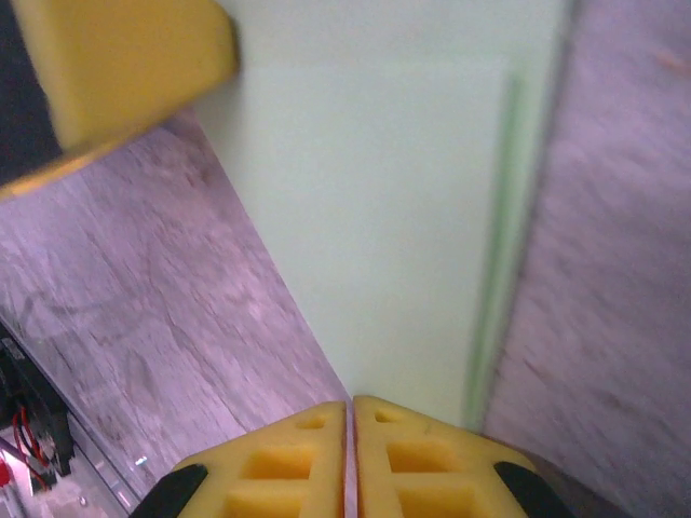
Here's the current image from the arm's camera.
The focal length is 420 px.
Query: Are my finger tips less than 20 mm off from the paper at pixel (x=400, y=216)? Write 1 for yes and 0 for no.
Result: 0
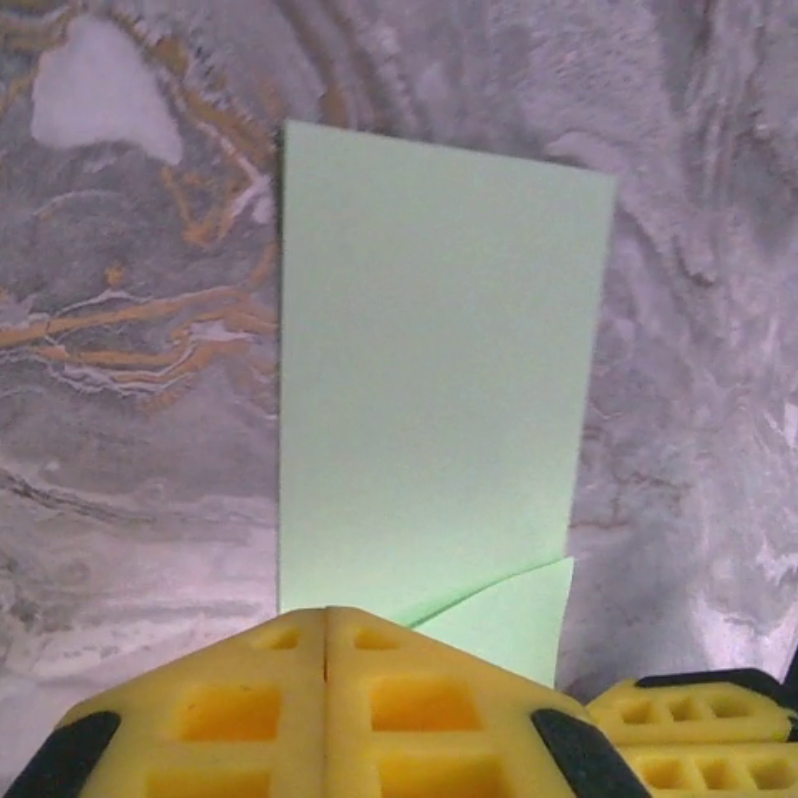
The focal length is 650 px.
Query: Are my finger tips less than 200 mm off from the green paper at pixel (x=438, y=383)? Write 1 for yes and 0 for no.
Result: 1
